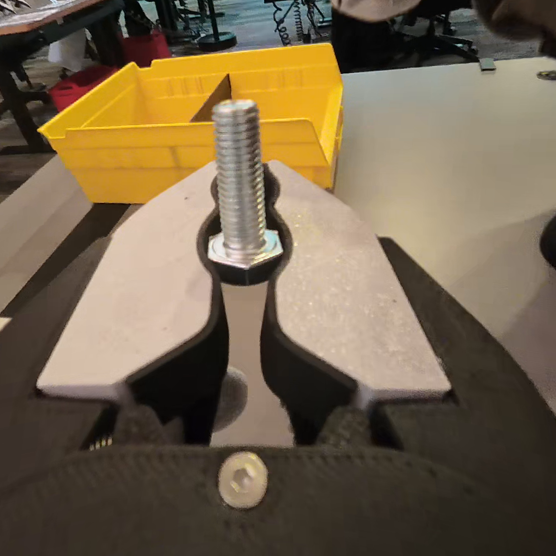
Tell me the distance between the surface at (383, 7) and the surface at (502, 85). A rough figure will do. The segment joining the surface at (383, 7) and the surface at (502, 85) has a length of 49 centimeters.
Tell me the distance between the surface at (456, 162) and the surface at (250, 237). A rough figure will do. The segment joining the surface at (456, 162) and the surface at (250, 237) has a length of 41 centimeters.
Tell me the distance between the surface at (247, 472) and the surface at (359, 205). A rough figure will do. The segment joining the surface at (247, 472) and the surface at (359, 205) has a length of 36 centimeters.
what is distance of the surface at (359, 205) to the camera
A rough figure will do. Measured from the camera, the surface at (359, 205) is 39 centimeters away.
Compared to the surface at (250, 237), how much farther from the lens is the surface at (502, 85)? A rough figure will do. The surface at (502, 85) sits deeper in the scene than the surface at (250, 237), by 45 centimeters.
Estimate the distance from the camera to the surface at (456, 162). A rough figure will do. The surface at (456, 162) has a depth from the camera of 42 centimeters.
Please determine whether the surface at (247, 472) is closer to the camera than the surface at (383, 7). Yes.
